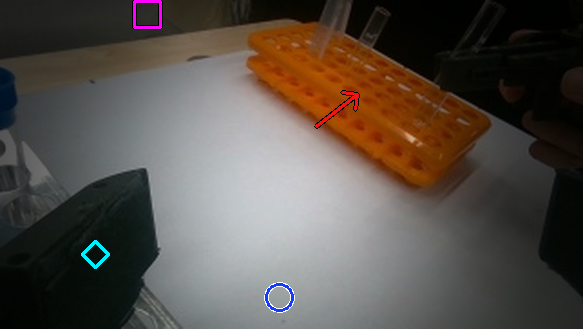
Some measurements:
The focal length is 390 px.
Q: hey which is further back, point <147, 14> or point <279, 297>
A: point <147, 14>
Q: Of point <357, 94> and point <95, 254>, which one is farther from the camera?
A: point <357, 94>
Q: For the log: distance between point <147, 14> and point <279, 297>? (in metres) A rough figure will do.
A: 2.21 m
